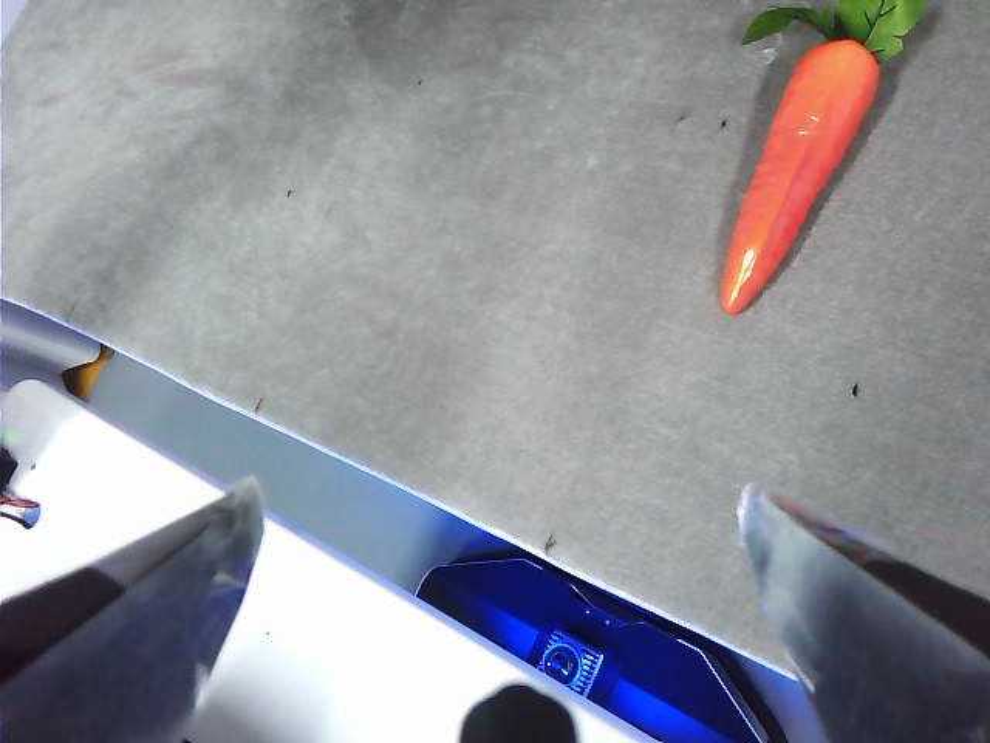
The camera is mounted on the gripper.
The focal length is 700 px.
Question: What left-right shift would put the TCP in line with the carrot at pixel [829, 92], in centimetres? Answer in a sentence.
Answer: Measured sideways from the fingers, the position of the carrot at pixel [829, 92] is 15.2 centimetres right.

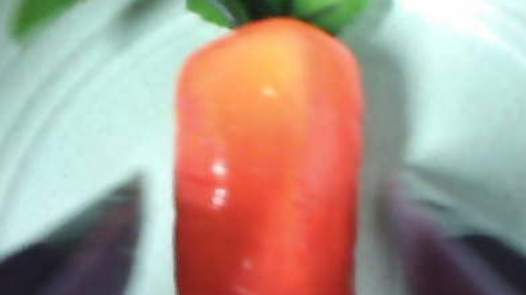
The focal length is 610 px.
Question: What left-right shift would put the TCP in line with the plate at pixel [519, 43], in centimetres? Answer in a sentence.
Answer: Measured sideways from the fingers, the position of the plate at pixel [519, 43] is 5.8 centimetres right.

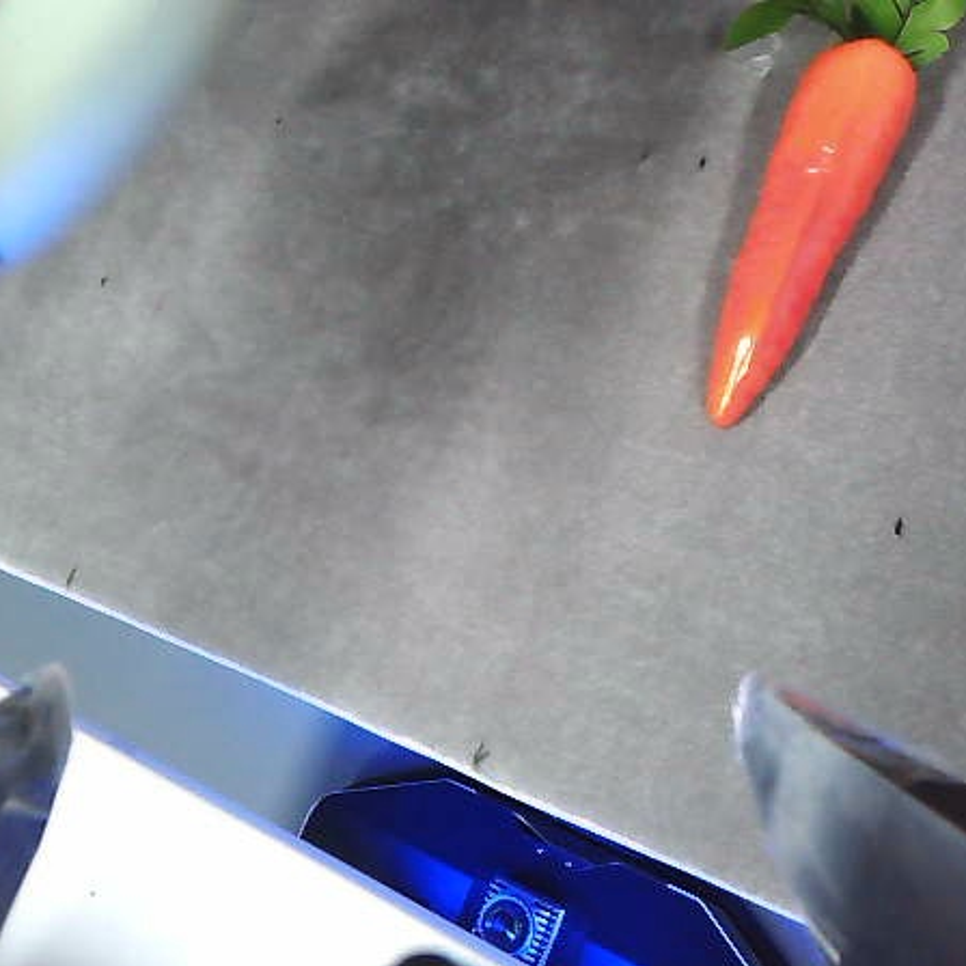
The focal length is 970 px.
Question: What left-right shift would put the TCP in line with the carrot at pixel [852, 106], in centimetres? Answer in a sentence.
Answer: Measured sideways from the fingers, the position of the carrot at pixel [852, 106] is 14.9 centimetres right.

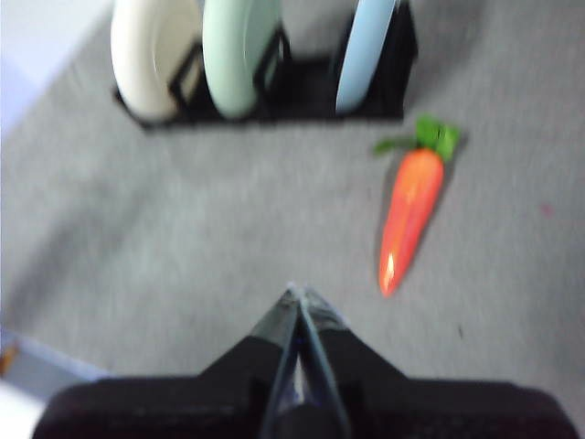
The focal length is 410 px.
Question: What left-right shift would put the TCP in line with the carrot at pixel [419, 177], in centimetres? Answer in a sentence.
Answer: Measured sideways from the fingers, the position of the carrot at pixel [419, 177] is 10.9 centimetres right.

